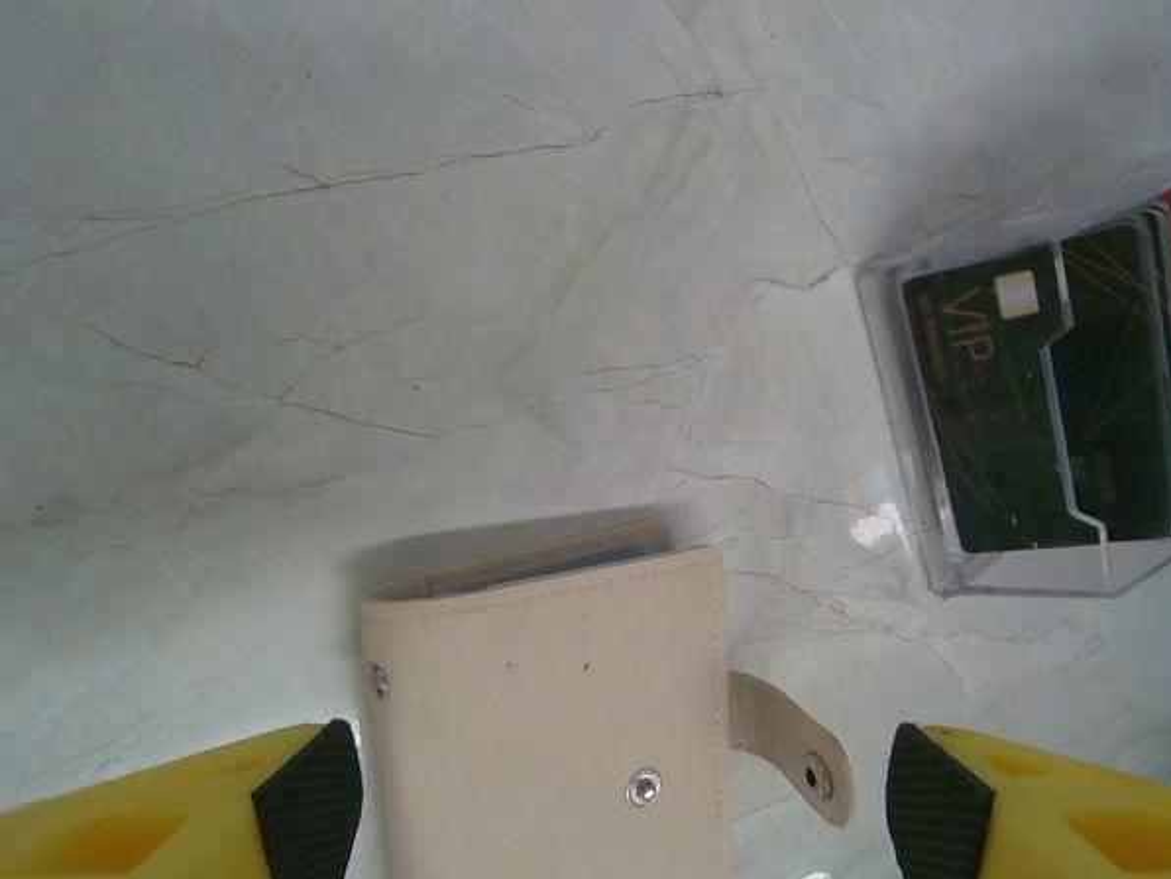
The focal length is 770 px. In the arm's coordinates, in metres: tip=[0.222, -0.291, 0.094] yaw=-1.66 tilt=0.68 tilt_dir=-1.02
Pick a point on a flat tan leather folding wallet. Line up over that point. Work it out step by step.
Flat tan leather folding wallet: pixel (551, 758)
Going straight down, the gripper lands at: (445, 645)
Error right in the picture ≈ 0.023 m
Error up in the picture ≈ -0.028 m
Picture right, in the arm's axes = (cos(yaw), sin(yaw)) = (cos(-1.66), sin(-1.66)) = (-0.089, -0.996)
Picture up, in the arm's axes = (-sin(yaw), cos(yaw)) = (0.996, -0.089)
Move = error right × picture right + error up × picture up = 0.023 × (-0.089, -0.996) + (-0.028) × (0.996, -0.089) = (-0.030, -0.020) m
Target = tip + move = (0.222, -0.291) + (-0.030, -0.020) = (0.192, -0.311) m
Distance to move = √((-0.030)² + (-0.020)²) = 0.036 m
Lined up already (within 0.02 m)? 0.036 ≥ 0.02, so no
